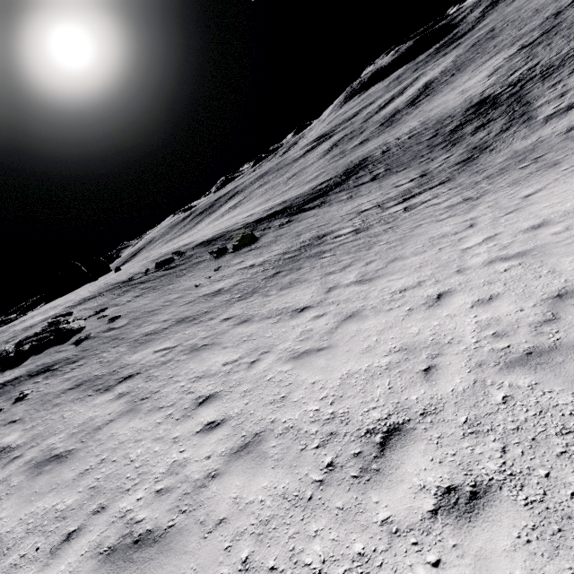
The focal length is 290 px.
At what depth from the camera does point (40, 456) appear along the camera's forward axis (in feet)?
21.2

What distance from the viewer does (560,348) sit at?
4.00 metres

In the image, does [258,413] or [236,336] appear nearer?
[258,413]

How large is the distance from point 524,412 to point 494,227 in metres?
8.15

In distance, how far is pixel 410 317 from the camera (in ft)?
21.2

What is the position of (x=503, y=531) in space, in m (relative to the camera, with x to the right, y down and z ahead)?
(1.86, 2.10, 2.46)

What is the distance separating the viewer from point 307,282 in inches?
473

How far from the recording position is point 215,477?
424cm

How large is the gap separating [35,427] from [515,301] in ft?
39.6

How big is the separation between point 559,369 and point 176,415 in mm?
6639

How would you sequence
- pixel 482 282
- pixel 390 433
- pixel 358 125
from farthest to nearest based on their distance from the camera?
1. pixel 358 125
2. pixel 482 282
3. pixel 390 433

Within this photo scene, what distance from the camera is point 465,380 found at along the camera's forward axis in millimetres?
4164

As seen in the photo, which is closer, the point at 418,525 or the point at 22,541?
the point at 418,525

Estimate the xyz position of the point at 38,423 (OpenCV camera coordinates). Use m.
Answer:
(-7.01, 3.85, 8.08)

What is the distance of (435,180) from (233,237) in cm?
1846

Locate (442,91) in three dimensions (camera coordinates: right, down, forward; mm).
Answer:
(25059, -31414, 46219)

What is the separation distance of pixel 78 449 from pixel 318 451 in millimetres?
5605

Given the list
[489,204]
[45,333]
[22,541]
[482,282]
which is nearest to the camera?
[22,541]

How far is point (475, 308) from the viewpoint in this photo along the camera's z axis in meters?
5.73

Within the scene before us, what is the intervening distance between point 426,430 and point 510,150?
828 inches

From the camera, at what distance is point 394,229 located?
15039 mm

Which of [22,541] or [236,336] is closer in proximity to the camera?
[22,541]

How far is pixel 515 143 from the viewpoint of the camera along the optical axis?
60.2ft
